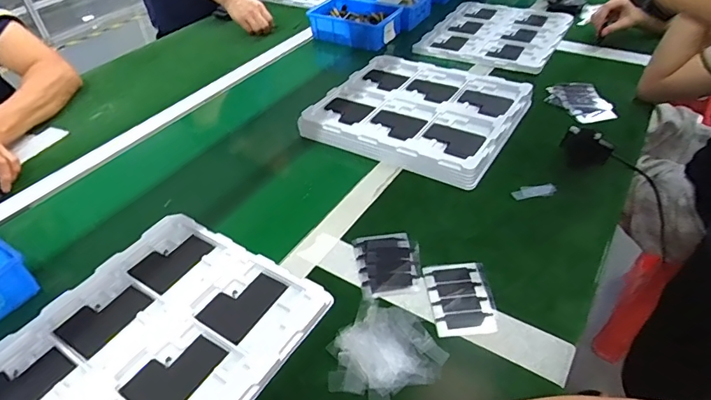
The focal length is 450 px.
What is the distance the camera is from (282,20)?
1220 mm

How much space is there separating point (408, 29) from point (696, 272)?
31.48 inches

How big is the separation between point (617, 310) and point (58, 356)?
119.7cm

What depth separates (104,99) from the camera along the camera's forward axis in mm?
915

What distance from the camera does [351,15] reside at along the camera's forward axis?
112.0cm

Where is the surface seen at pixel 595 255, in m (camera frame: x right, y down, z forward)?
(0.299, 0.069, 0.561)

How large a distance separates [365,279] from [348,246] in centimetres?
5.9

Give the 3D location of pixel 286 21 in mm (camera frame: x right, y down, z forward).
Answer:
(-186, -480, 1214)

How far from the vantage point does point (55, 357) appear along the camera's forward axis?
49.0 centimetres

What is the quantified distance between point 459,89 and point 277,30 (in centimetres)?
57.8

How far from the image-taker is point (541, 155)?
2.362 feet

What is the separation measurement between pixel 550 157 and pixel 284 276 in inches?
18.07

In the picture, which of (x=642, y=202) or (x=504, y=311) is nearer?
(x=504, y=311)

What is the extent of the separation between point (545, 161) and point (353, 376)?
1.493 feet

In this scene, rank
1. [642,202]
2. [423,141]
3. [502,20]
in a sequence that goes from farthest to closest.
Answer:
[502,20] → [642,202] → [423,141]

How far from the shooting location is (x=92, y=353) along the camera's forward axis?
49.9 centimetres

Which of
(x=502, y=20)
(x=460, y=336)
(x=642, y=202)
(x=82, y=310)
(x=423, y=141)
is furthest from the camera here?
(x=502, y=20)

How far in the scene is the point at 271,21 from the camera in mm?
1121

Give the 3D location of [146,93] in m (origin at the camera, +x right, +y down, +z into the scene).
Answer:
(-0.429, -0.218, 0.926)

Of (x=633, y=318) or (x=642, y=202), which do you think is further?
(x=633, y=318)

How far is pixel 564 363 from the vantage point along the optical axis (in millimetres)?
459

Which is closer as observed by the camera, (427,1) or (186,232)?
(186,232)

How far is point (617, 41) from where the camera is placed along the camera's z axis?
967 mm
